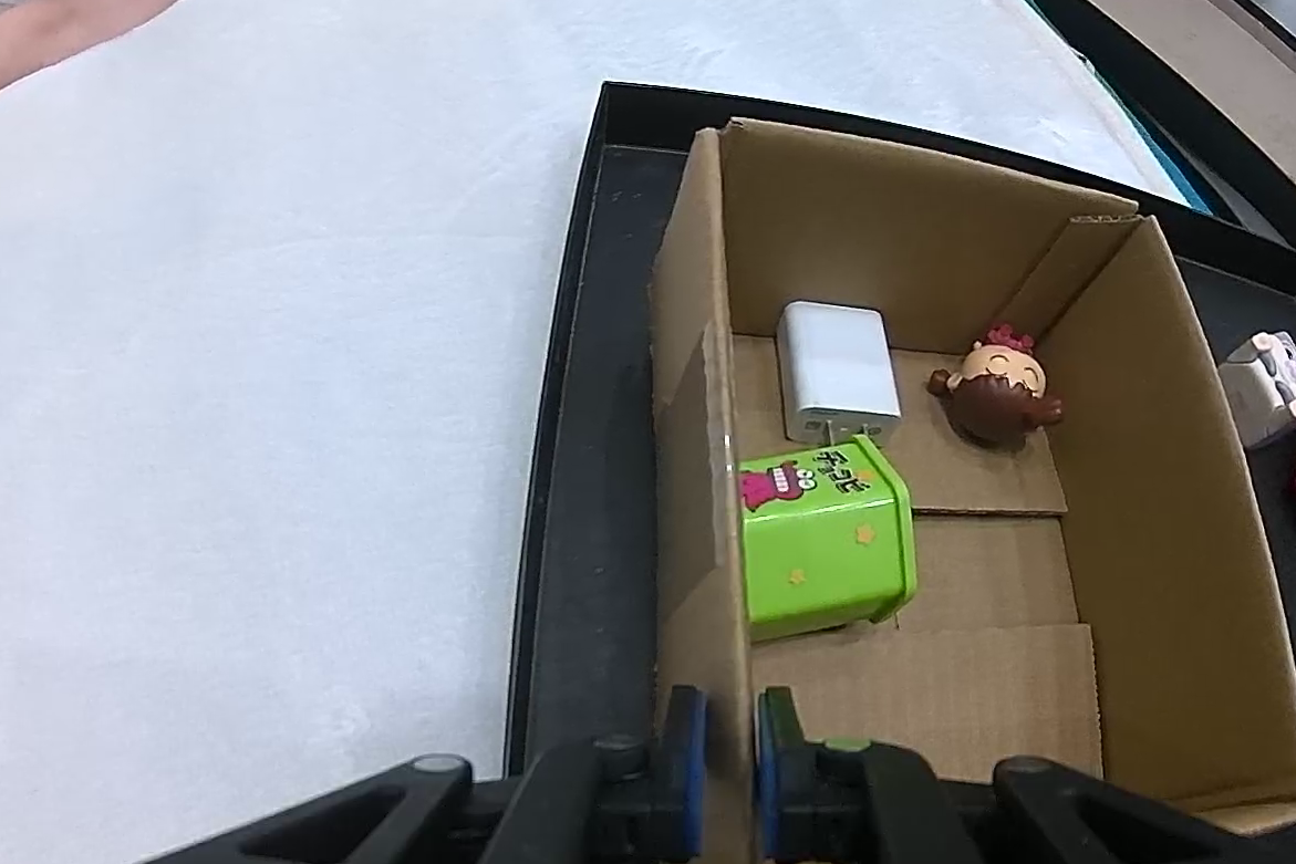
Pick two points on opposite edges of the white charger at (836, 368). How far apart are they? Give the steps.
Physical size ≈ 4.1 cm
Opposite edges: (779, 374), (894, 362)
Apparent size = √((894 − 779)² + (374 − 362)²) = 116 px
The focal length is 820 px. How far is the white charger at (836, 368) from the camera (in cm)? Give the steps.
Distance = focal length × physical size ÷ apparent size = 820 × 4.1 ÷ 116 = 29.0 cm
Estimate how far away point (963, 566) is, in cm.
27.6
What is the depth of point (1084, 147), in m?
0.40
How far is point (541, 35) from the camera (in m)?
0.35
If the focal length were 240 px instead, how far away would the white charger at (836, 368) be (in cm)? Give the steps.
Distance = focal length × physical size ÷ apparent size = 240 × 4.1 ÷ 116 = 8.5 cm
